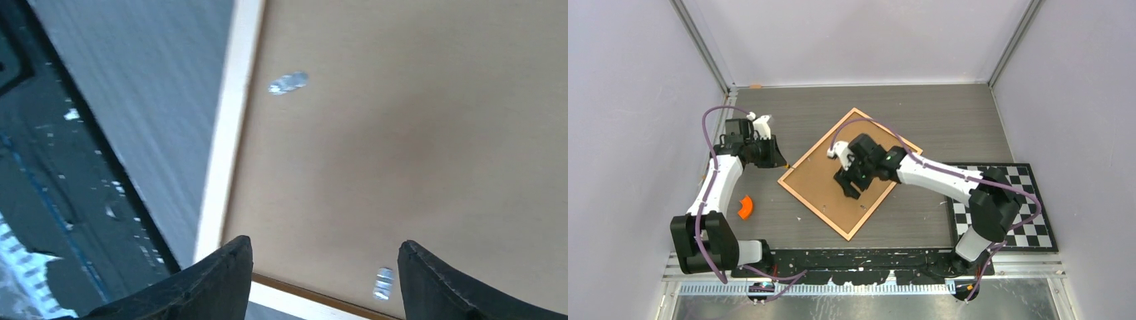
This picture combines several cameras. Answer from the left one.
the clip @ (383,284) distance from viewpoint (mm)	234
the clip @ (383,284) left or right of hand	right
